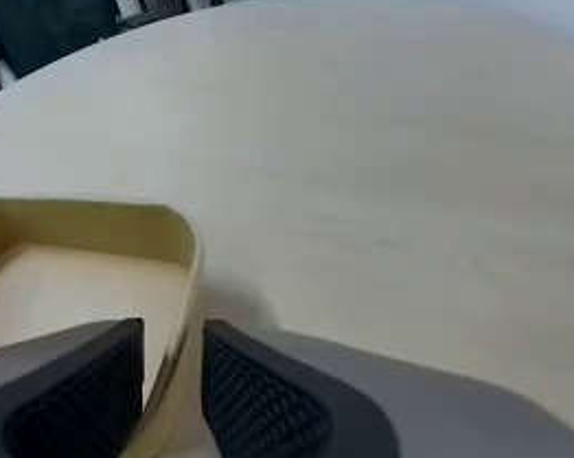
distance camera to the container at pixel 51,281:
138 millimeters
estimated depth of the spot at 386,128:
259 millimeters
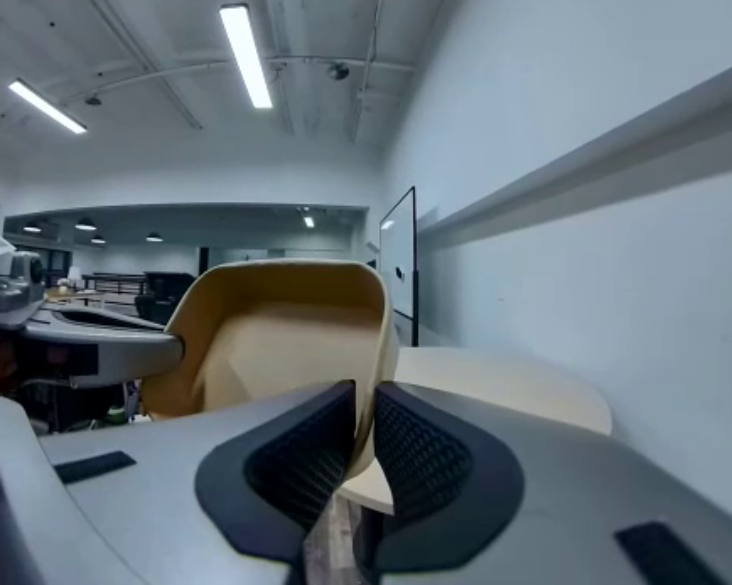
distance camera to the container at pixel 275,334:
170 millimeters
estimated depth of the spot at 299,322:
169 millimeters
